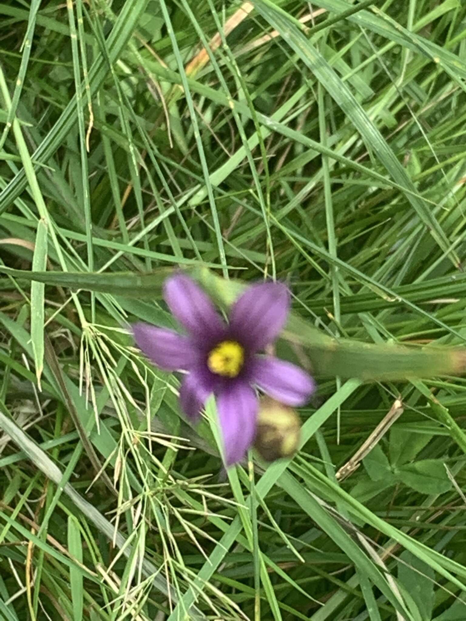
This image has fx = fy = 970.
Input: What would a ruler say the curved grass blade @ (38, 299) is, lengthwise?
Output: 0.02 m or so.
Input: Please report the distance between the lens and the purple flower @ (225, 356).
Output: 0.10 m from the camera.
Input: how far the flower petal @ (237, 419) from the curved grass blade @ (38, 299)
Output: They're about 0.05 m apart.
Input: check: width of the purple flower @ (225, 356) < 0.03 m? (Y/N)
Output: Y
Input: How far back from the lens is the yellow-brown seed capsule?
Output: I'd say 0.09 m.
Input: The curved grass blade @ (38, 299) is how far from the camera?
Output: Around 0.13 m.
